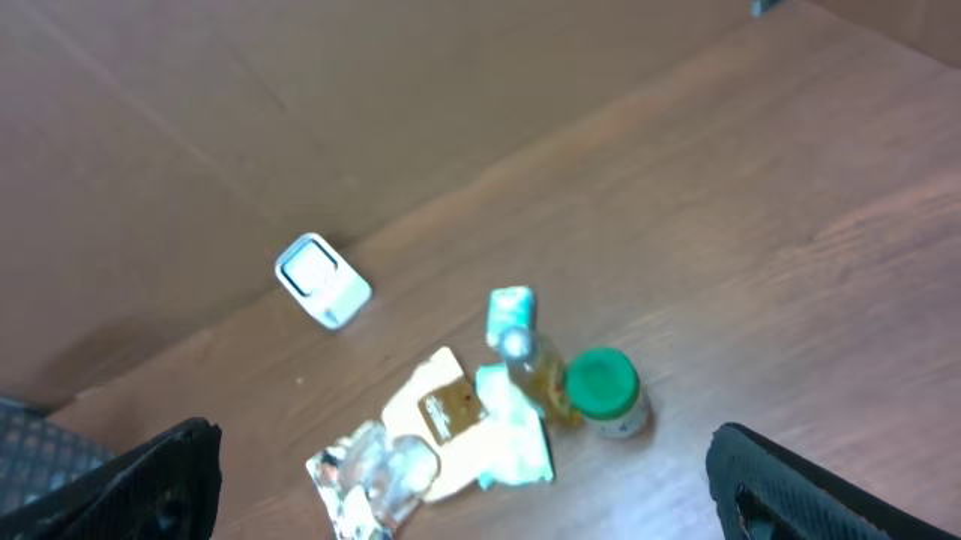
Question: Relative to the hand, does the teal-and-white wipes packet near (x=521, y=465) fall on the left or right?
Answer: Right

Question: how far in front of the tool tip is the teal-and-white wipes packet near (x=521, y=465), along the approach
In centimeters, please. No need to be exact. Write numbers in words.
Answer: Thirty centimetres

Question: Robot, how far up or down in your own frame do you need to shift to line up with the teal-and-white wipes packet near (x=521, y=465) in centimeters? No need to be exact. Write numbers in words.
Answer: Down by thirty-two centimetres

